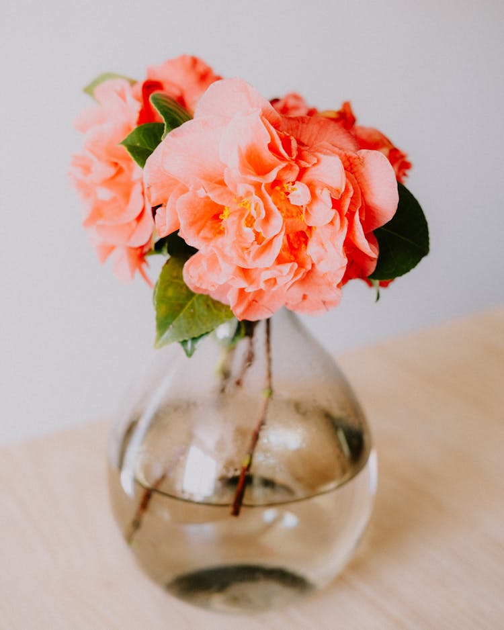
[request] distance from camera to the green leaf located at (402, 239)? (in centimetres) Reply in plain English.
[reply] Along the camera's viewing axis, the green leaf located at (402, 239) is 47.7 cm out.
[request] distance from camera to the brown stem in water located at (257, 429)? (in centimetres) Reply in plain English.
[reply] Along the camera's viewing axis, the brown stem in water located at (257, 429) is 52.3 cm out.
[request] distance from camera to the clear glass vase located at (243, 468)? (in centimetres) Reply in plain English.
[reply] Along the camera's viewing axis, the clear glass vase located at (243, 468) is 52.1 cm out.
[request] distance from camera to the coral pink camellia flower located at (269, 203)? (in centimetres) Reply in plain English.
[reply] Along the camera's viewing axis, the coral pink camellia flower located at (269, 203) is 43.7 cm out.
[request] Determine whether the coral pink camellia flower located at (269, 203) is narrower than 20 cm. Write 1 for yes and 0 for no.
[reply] 1
